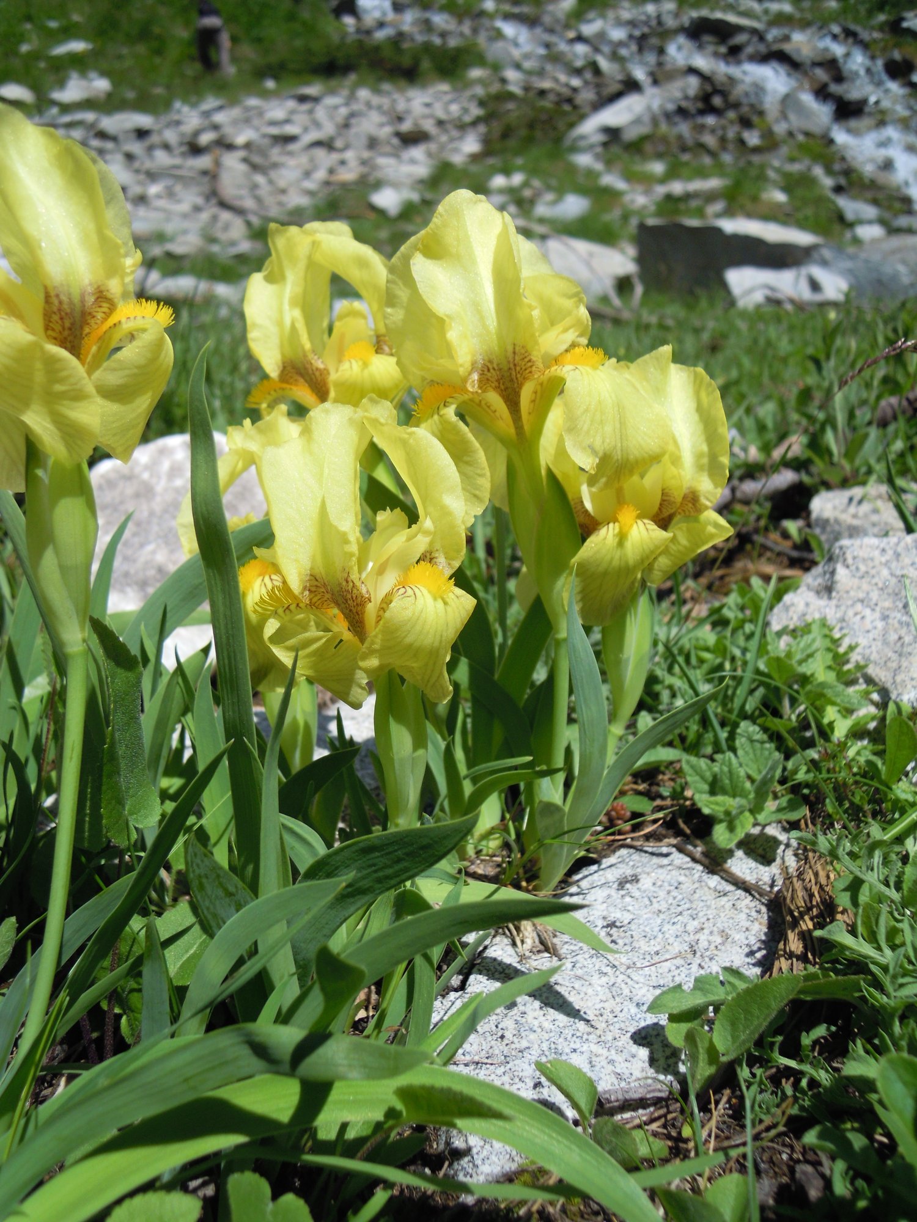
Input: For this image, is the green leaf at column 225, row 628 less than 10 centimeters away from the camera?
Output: no
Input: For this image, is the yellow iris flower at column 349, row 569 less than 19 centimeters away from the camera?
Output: no
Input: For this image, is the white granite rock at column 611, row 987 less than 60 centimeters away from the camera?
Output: yes
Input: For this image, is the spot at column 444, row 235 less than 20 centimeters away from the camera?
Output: no
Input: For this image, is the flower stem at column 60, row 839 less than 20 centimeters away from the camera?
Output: no
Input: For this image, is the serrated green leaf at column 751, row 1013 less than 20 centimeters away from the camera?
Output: no
